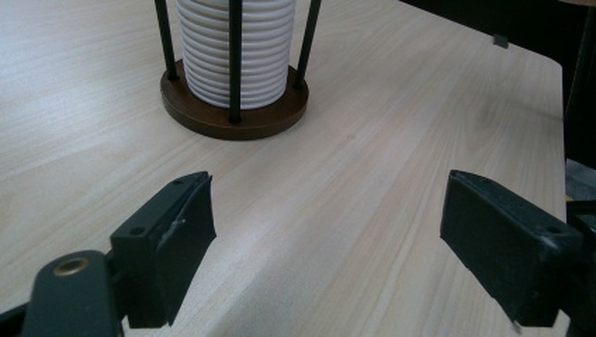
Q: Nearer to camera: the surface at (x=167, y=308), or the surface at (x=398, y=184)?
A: the surface at (x=167, y=308)
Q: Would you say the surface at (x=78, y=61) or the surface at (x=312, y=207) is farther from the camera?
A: the surface at (x=78, y=61)
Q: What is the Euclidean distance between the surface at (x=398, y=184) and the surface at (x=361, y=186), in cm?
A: 2.7 cm
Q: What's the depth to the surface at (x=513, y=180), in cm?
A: 22.5 cm
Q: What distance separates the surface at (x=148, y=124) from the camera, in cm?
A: 19.7 cm
